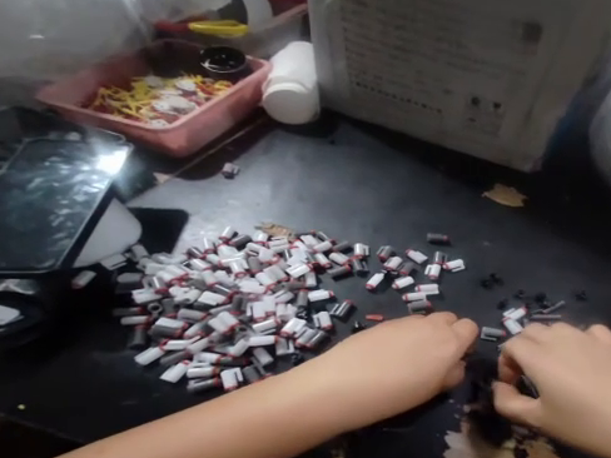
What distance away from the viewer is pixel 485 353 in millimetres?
284

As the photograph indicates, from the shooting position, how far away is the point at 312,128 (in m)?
0.530

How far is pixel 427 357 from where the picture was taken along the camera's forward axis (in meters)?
0.213

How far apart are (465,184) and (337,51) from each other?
222 millimetres

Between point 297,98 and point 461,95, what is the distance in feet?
0.633

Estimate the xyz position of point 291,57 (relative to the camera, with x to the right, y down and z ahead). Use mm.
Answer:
(-7, -272, 550)

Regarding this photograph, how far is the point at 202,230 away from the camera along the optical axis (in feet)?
1.377

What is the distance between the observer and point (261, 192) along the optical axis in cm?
45.4

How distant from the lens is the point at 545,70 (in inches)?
12.75

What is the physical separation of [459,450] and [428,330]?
120mm

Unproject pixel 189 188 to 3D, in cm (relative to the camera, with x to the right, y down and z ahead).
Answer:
(-10.3, -4.9, 46.7)

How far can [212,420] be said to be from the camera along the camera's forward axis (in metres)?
0.203

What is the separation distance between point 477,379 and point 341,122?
0.430 metres

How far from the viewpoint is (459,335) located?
9.38 inches

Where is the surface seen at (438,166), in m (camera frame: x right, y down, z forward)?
(0.153, -0.102, 0.467)

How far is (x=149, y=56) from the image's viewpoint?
573 mm
